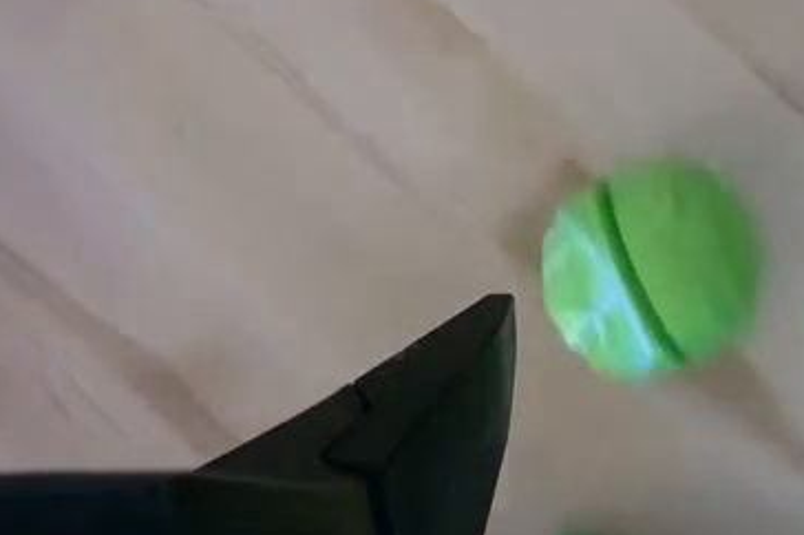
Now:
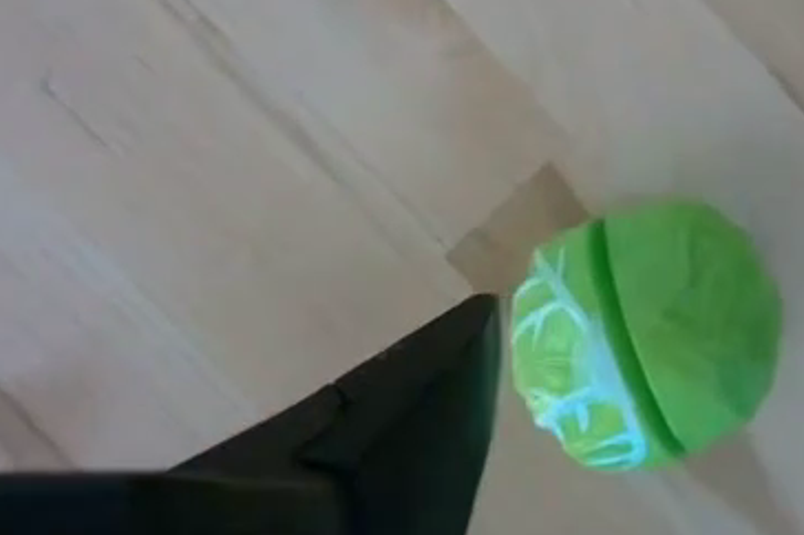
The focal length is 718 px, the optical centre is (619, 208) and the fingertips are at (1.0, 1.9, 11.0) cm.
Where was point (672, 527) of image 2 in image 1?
[683, 426]
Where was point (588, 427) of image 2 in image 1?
[606, 342]
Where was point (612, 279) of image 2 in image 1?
[616, 219]
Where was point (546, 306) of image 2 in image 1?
[566, 245]
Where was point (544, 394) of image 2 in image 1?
[569, 315]
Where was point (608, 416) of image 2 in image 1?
[621, 333]
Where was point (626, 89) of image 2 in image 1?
[621, 82]
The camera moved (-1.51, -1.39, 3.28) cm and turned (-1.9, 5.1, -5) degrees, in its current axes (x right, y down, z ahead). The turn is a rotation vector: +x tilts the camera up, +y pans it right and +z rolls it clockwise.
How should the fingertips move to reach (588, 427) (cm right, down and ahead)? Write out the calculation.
Match in image 1: (606, 342)
Lens distortion: small
Corrected for the turn = (606, 342) rotated by (1.9, -5.1, 5) degrees = (531, 314)
Disparity in y = 314 - 427 = -113 px
Pixels from centre = 314 - 208 = 106 px
Depth = (focal length × move down - pixels from centre × move ahead) / disparity = (718 × (-1.39) - 106 × 3.28) / (-113) = (-998.02 - 347.68) / (-113) = -1345.7 / (-113) = 11.9 cm
Right of the camera = (x - centre x) × depth / focal length = (588 - 619) × 11.9 / 718 = -0.5 cm
Down from the camera = (y - centre y) × depth / focal length = (427 - 208) × 11.9 / 718 = 3.6 cm
Offset = (right, down, depth) - fingertips = (-0.5, 3.6, 11.9) - (1.0, 1.9, 11.0) = (-1.5, 1.7, 0.9) cm
Between the fingers? no
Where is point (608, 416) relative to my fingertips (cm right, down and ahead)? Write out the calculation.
Match in image 1: (621, 333)
Lens distortion: small
Corrected for the turn = (621, 333) rotated by (1.9, -5.1, 5) degrees = (547, 306)
Disparity in y = 306 - 416 = -110 px
Pixels from centre = 306 - 208 = 98 px
Depth = (focal length × move down - pixels from centre × move ahead) / disparity = (718 × (-1.39) - 98 × 3.28) / (-110) = (-998.02 - 321.44) / (-110) = -1319.46 / (-110) = 12.0 cm
Right of the camera = (x - centre x) × depth / focal length = (608 - 619) × 12.0 / 718 = -0.2 cm
Down from the camera = (y - centre y) × depth / focal length = (416 - 208) × 12.0 / 718 = 3.5 cm
Offset = (right, down, depth) - fingertips = (-0.2, 3.5, 12.0) - (1.0, 1.9, 11.0) = (-1.2, 1.6, 1.0) cm
Between the fingers? no
